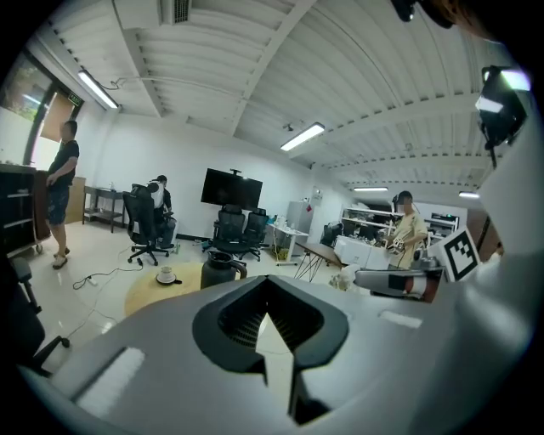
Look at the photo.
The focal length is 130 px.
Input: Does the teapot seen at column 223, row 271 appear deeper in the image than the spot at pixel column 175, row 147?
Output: Nope.
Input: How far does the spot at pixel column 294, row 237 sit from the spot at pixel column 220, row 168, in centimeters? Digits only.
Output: 234.1
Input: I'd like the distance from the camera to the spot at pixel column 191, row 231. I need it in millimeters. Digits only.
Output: 2712
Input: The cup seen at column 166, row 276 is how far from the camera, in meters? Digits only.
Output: 0.429
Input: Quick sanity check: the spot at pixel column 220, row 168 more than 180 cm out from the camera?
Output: Yep.
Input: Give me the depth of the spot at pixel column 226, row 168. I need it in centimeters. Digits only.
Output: 290.9
